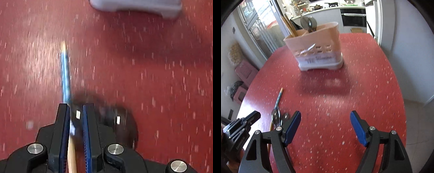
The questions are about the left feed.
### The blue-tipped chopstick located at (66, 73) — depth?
~21.2 centimetres

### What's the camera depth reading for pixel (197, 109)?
~22.0 centimetres

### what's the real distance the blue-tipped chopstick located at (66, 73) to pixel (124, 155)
~14.8 centimetres

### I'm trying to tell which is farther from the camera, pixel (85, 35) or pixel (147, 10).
Pixel (147, 10)

